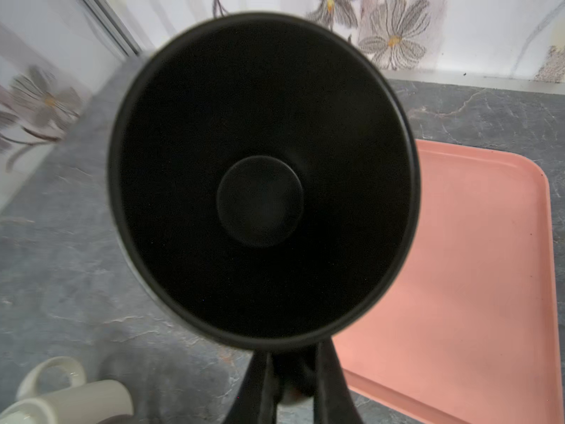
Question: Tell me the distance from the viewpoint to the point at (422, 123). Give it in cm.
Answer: Approximately 31.6 cm

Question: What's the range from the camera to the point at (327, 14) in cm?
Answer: Approximately 36.5 cm

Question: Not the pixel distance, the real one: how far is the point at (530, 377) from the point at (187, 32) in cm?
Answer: Approximately 32.6 cm

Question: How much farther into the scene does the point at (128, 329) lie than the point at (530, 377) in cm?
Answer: Approximately 10.9 cm

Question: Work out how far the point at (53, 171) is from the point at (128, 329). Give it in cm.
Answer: Approximately 35.0 cm

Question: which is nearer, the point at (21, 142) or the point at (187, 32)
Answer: The point at (187, 32)

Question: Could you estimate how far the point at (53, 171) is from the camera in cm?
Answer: Approximately 46.2 cm

